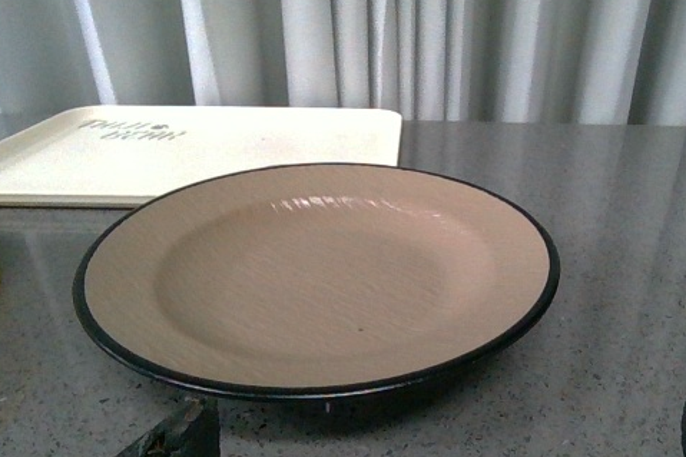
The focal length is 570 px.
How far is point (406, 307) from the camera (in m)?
0.29
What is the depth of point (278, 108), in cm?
71.3
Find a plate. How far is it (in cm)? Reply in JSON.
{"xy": [294, 280], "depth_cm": 31.2}
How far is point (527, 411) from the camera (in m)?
0.25
